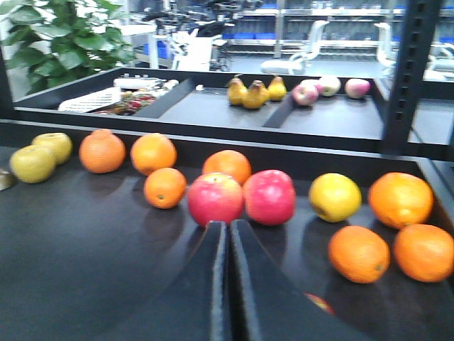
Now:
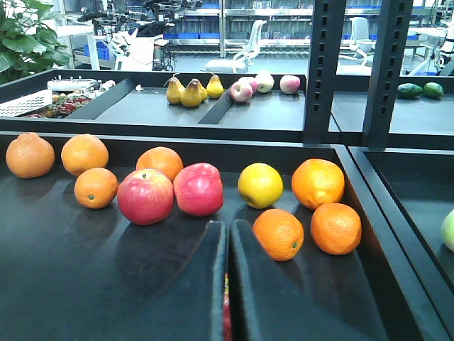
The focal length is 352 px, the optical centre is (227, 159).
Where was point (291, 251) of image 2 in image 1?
[373, 273]
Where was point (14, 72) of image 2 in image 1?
[82, 68]
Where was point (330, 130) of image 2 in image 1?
[409, 140]
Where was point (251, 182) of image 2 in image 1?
[325, 193]
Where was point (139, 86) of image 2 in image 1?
[200, 86]
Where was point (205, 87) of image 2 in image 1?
[267, 88]
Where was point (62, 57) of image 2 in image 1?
[125, 56]
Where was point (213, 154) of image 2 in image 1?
[280, 160]
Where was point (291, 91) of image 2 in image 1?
[358, 95]
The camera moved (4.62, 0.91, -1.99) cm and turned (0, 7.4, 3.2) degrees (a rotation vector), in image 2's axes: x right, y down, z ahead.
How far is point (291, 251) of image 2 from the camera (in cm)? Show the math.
In image 1: (373, 273)
Lens distortion: small
Corrected for the turn = (373, 273) rotated by (0, -7.4, -3.2) degrees = (328, 261)
Parallax in x = 328 − 291 = 37 px
Pixels from centre = 328 − 227 = 101 px
Depth = (focal length × move right − pixels from centre × move ahead) ÷ parallax = (352 × 4.62 − 101 × (-1.99)) ÷ 37 = (1626.24 − (-200.99)) ÷ 37 = 1827.23 ÷ 37 = 49.4 cm
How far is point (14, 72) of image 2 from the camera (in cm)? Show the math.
In image 1: (82, 68)
Lens distortion: small
Corrected for the turn = (82, 68) rotated by (0, -7.4, -3.2) degrees = (20, 72)
Parallax in x = 20 − 14 = 6 px, too small to triangulate
Estimated depth ≈ 213.7 cm
